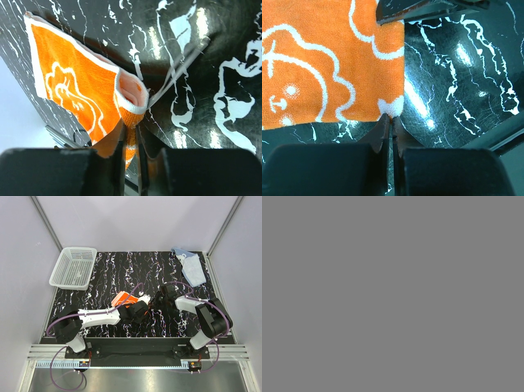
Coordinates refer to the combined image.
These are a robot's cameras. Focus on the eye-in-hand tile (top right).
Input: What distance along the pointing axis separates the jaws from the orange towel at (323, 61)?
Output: 5.6 cm
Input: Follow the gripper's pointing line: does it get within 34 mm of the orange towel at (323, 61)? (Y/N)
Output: N
